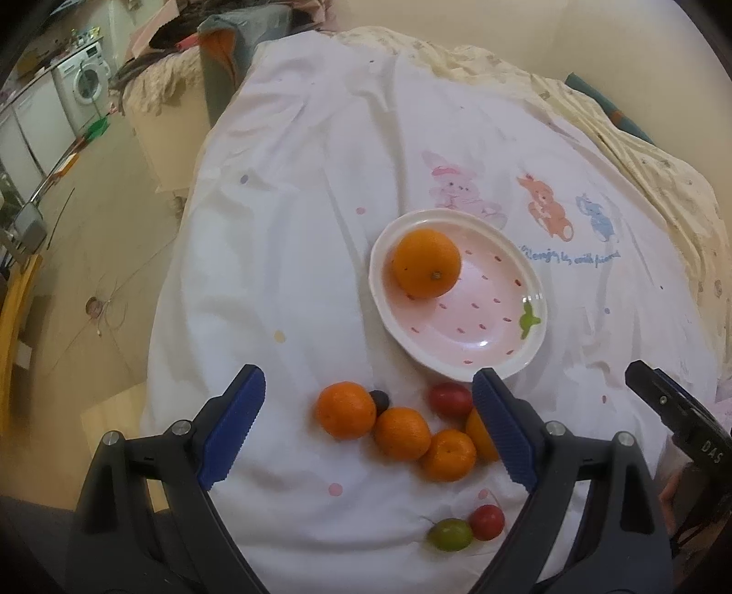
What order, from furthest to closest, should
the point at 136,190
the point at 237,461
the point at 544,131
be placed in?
1. the point at 136,190
2. the point at 544,131
3. the point at 237,461

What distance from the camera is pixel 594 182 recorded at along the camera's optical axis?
486 millimetres

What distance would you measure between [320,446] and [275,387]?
0.055m

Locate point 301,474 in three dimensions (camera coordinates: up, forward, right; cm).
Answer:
(-12.8, 16.5, -4.7)

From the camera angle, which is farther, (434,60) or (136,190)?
(136,190)

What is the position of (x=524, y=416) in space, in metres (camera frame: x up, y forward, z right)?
(-0.039, 0.072, 0.049)

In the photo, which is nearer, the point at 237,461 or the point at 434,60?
the point at 237,461

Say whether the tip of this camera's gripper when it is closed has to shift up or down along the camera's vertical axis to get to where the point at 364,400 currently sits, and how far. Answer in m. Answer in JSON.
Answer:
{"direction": "down", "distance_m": 0.039}

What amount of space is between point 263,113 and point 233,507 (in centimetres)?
46.2

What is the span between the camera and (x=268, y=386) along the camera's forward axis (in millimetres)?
191

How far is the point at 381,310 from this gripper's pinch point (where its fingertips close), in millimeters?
105

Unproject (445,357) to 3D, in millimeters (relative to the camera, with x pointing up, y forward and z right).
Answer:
(-56, 238, 69)

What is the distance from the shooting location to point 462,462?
6.84 inches

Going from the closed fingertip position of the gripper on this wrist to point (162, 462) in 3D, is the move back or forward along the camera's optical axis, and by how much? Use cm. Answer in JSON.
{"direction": "back", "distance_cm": 8.1}

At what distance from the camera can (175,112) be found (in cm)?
48.4

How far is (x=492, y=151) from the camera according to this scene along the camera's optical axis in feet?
1.399

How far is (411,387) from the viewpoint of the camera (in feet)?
0.736

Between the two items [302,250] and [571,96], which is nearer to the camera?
[302,250]

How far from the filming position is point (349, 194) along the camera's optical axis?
30.6 cm

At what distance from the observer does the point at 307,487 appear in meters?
0.161

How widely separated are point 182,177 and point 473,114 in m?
0.837

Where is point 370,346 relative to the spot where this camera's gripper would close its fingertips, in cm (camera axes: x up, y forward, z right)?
(-0.9, 10.1, 0.3)

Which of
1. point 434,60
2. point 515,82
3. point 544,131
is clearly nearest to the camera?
point 544,131

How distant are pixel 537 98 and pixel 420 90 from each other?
64.7cm

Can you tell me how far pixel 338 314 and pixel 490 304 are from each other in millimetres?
165

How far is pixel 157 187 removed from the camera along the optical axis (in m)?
0.710
